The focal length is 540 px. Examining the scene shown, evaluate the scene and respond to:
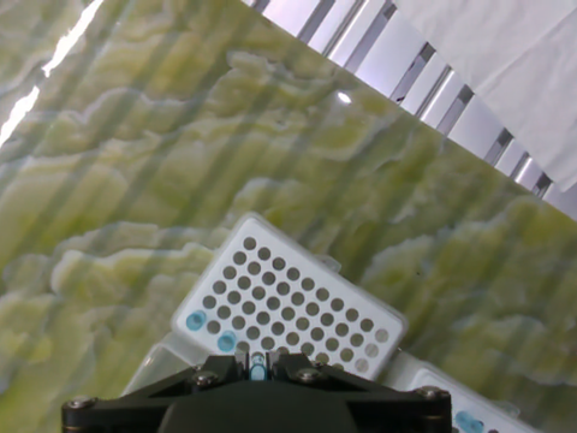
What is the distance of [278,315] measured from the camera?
306 millimetres

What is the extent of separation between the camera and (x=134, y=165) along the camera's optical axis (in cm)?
35.6

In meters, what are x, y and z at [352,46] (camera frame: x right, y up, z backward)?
(0.045, 0.118, -0.372)

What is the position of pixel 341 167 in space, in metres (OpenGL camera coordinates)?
(0.037, 0.032, -0.365)

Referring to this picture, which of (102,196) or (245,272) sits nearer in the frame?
(245,272)

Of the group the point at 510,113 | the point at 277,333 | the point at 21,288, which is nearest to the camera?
the point at 277,333

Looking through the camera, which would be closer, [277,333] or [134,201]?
[277,333]

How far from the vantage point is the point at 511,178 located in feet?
1.22

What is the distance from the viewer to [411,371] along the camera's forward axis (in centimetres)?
32.0

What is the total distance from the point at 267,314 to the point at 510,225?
184 mm

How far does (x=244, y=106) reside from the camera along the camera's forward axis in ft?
1.19

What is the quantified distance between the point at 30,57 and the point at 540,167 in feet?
1.18

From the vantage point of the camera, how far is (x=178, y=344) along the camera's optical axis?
317 mm

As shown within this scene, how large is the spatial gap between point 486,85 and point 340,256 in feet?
0.52

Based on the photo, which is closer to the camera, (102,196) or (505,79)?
(102,196)

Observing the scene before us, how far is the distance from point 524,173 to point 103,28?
0.31 m

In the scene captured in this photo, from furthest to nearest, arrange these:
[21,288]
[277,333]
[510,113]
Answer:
[510,113] > [21,288] > [277,333]

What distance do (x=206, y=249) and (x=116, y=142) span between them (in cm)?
9.6

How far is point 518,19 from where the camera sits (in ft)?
1.25

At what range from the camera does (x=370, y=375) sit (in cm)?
30.8

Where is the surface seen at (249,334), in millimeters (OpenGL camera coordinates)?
(-23, -70, -303)

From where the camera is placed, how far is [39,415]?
1.125 ft

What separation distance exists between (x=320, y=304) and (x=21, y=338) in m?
0.20
